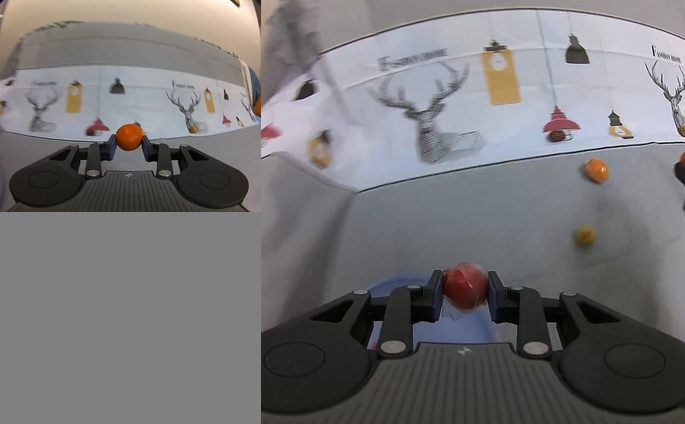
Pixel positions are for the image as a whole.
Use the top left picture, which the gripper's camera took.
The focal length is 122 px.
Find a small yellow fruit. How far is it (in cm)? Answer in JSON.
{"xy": [193, 129], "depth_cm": 44.2}
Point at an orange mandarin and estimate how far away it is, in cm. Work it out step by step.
Pixel: (129, 137)
Edges: (129, 123), (129, 151)
Apparent span = 151 − 123 = 28 px
Actual span ≈ 3.2 cm
Distance = focal length × actual span ÷ apparent span = 122 × 3.2 ÷ 28 = 13.9 cm
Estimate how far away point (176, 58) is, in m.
0.516
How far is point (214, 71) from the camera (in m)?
0.557
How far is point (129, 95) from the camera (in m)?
0.466
